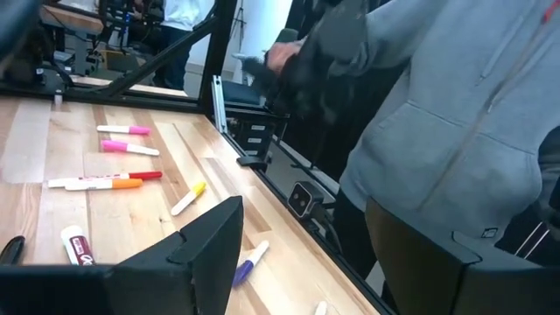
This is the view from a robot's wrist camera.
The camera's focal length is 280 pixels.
Suppose the picture is mirrored left-to-right. Is the blue-capped marker at 243,269 then to the right or left of the grey hoodie at 438,134?
Options: left | right
Answer: right
Which way should the camera pan to bring the grey hoodie at 438,134 to the centre of the view, left or right?
Options: left | right
Answer: right
If the photo were flipped upside down, which of the grey hoodie at 438,134 or the blue-capped marker at 243,269 would end up nearer the bottom edge?
Options: the blue-capped marker | the grey hoodie
Answer: the grey hoodie
